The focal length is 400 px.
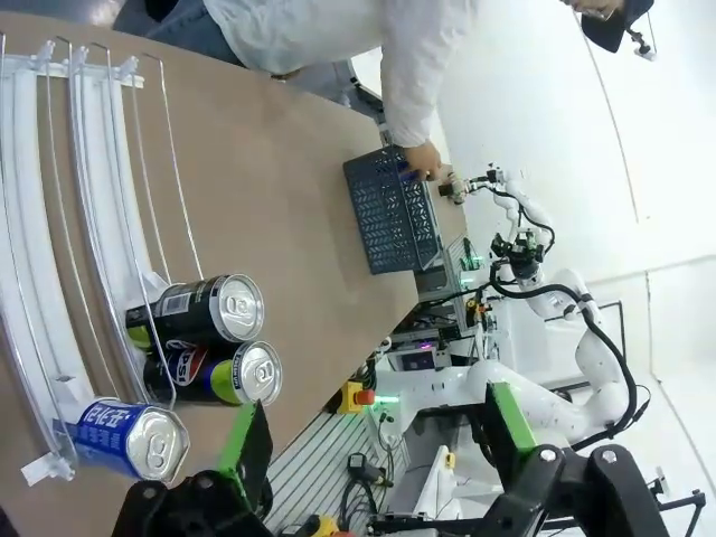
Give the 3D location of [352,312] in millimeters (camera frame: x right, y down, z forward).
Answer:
(-27, 49, 843)

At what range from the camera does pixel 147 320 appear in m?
0.332

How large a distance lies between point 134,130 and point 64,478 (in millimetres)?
373

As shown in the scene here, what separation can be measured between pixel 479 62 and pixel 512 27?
585 millimetres

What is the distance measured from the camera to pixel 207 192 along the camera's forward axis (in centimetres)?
49.8

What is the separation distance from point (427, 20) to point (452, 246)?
2.515 m

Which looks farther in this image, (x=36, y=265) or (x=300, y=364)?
(x=300, y=364)

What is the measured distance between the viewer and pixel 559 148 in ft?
12.362

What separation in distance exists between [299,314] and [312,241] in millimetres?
154

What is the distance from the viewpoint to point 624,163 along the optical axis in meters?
3.523

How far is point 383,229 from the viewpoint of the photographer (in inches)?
36.46

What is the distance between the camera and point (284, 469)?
2.447 feet

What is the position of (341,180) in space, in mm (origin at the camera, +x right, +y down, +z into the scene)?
(-56, -249, 901)

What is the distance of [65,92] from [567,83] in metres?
4.519

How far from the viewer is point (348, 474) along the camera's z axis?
955 millimetres

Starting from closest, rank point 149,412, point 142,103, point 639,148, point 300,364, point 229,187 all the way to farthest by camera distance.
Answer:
1. point 149,412
2. point 142,103
3. point 229,187
4. point 300,364
5. point 639,148

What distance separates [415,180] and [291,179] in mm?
320

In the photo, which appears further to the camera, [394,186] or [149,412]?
[394,186]

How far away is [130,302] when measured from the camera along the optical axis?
0.363 meters

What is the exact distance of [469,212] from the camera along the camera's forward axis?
4059 millimetres

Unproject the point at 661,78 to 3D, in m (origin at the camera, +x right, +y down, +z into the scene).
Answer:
(3.159, -2.249, 3.071)

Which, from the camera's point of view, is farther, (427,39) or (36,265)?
(427,39)

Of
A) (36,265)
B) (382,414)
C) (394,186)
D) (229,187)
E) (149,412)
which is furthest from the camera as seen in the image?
(382,414)
